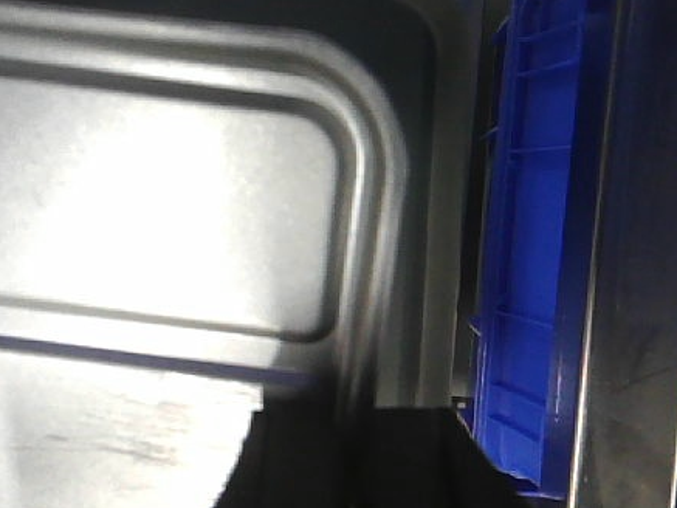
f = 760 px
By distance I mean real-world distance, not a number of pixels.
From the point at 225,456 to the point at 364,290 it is 4.0 cm.
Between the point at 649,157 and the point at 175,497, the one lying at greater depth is the point at 649,157.
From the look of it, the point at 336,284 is 12.6 cm from the camera.
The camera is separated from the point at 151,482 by 13.8 cm.
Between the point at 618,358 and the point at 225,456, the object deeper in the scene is the point at 618,358.
